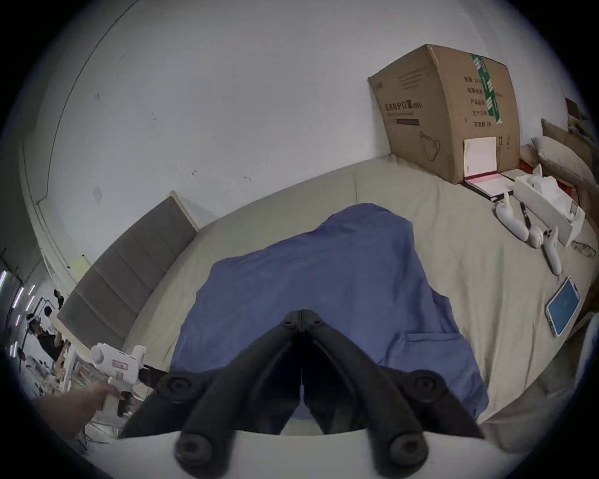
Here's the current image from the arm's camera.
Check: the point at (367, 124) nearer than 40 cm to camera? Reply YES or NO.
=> NO.
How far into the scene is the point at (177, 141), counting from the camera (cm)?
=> 90.2
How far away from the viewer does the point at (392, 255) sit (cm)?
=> 35.2
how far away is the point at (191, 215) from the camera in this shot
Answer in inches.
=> 48.8
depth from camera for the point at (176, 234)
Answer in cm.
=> 105.0
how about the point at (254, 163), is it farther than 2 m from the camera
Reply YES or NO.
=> NO.
